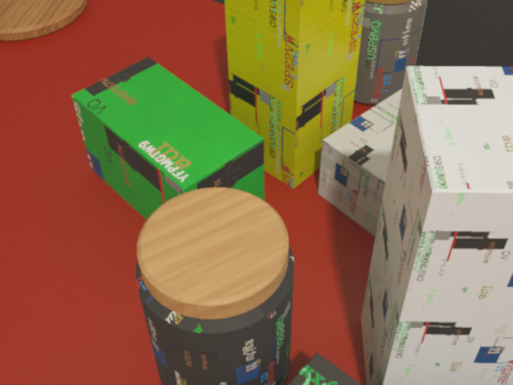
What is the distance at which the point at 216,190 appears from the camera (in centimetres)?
34.7

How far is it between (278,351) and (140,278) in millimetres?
84

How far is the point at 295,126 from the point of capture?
18.35 inches

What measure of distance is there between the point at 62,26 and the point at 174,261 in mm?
431

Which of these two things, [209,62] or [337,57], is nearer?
[337,57]

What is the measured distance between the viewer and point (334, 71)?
1.536 feet

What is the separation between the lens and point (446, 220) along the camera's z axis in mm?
248

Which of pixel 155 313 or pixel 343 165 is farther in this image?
pixel 343 165

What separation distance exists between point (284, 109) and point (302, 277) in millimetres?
117

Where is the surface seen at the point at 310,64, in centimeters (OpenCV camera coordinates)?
(3.6, -8.4, 43.9)

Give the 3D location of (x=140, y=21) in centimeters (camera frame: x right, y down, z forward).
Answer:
(-11.7, -17.3, 67.8)

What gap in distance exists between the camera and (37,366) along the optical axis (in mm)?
411

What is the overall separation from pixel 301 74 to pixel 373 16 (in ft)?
0.369

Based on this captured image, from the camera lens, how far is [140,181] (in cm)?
46.0

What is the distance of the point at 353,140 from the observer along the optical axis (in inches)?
18.31

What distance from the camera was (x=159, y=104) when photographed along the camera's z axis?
1.530ft

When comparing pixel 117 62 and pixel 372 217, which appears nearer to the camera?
pixel 372 217
